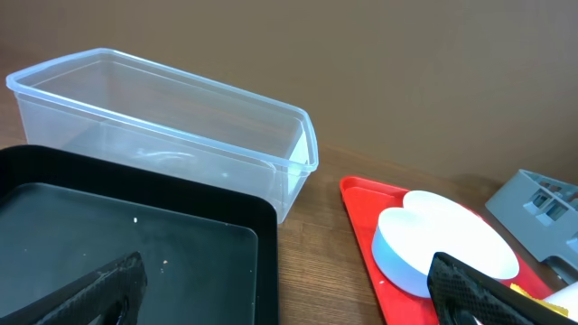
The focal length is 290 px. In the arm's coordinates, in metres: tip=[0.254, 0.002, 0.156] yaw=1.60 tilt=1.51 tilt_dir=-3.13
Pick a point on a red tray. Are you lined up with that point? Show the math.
Red tray: at (370, 195)
Where the gripper would land, going straight down: below the image
Offset right in the image ≈ 0.202 m
Offset up in the image ≈ 0.343 m
Image right, in the arm's axes = (cos(yaw), sin(yaw)) = (cos(1.60), sin(1.60)) = (-0.029, 1.000)
Image up, in the arm's axes = (-sin(yaw), cos(yaw)) = (-1.000, -0.029)
Move = offset right * image right + offset up * image up = 0.202 * (-0.029, 1.000) + 0.343 * (-1.000, -0.029) = (-0.349, 0.192) m
Target = tip + move = (0.254, 0.002) + (-0.349, 0.192) = (-0.095, 0.194) m
Distance to move = sqrt((-0.349)^2 + 0.192^2) = 0.398 m
Lined up (within 0.02 m)? 0.398 >= 0.02, so no
